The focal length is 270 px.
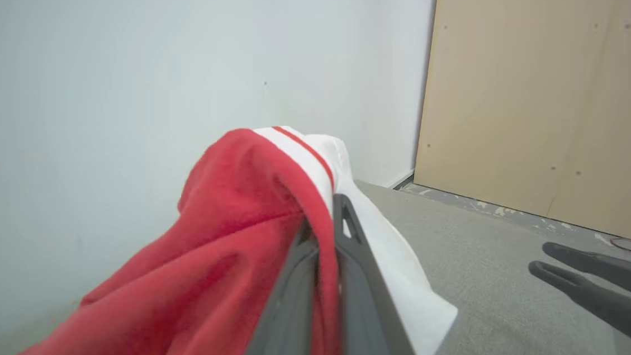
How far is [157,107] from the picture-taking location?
463mm

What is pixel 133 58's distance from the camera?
0.424m

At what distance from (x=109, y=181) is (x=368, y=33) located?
0.816 m

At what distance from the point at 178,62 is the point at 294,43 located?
11.42 inches

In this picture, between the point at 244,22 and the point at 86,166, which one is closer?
the point at 86,166

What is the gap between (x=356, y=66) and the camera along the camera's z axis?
869mm

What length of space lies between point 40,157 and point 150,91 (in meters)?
0.177

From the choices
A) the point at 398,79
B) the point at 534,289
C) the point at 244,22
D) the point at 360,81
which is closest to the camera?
the point at 534,289

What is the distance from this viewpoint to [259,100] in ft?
2.024

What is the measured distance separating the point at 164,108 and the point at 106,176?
142 mm

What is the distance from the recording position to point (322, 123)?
798 millimetres

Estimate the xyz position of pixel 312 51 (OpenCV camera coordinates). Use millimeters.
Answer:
(-8, -323, 711)

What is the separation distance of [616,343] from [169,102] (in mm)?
675

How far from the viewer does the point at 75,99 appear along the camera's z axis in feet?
1.239

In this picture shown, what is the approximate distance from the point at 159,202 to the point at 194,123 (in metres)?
0.160

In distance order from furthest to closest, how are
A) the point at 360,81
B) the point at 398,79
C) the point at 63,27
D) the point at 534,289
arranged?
the point at 398,79 → the point at 360,81 → the point at 63,27 → the point at 534,289

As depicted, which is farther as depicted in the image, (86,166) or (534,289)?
(86,166)

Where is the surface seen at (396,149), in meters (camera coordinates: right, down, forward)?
(0.371, -0.126, 1.230)

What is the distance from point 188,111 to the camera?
503 millimetres

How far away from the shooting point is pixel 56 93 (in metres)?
0.362

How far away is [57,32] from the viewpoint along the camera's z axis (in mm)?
353

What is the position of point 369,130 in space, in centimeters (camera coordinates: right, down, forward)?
(20.2, -17.3, 101.0)
